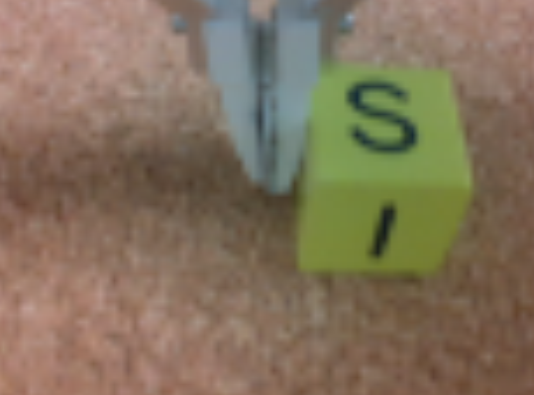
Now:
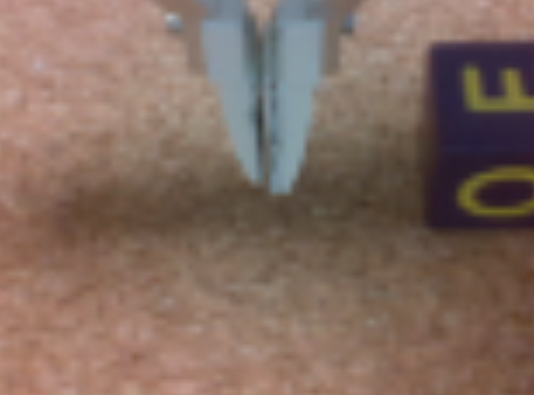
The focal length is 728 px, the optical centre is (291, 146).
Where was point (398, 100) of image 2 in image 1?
out of view
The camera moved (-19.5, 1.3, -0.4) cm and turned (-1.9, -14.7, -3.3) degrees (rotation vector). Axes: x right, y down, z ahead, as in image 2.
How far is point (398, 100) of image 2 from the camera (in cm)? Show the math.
In image 1: out of view, so can't triangulate
Estimated depth ≈ 21.4 cm
